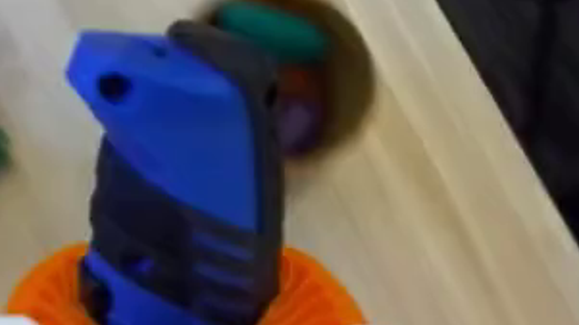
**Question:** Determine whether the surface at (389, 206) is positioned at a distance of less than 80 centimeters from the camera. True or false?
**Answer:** True

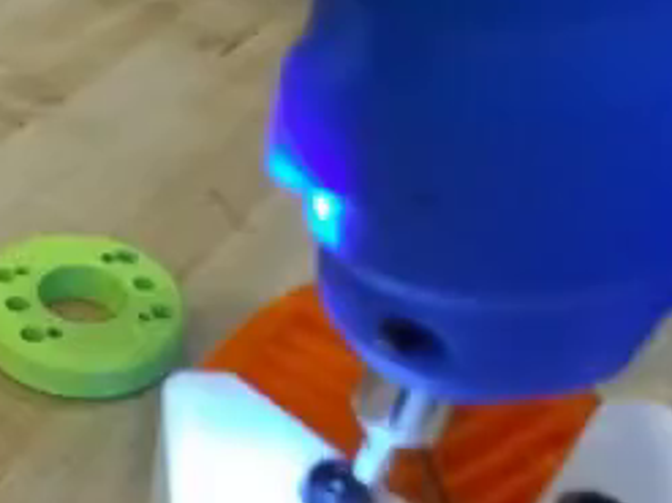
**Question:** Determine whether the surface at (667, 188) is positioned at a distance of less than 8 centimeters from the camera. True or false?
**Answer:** False

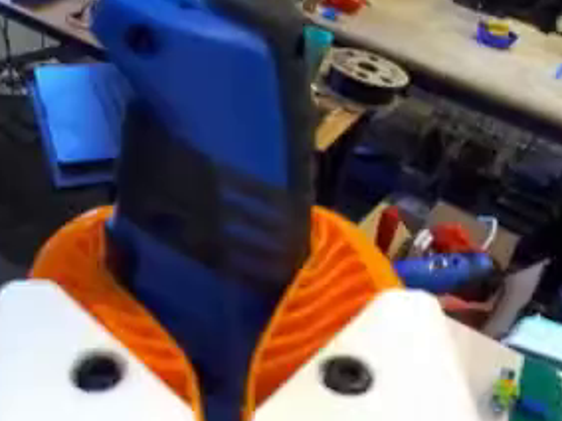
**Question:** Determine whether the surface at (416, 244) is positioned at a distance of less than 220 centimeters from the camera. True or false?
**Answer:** True

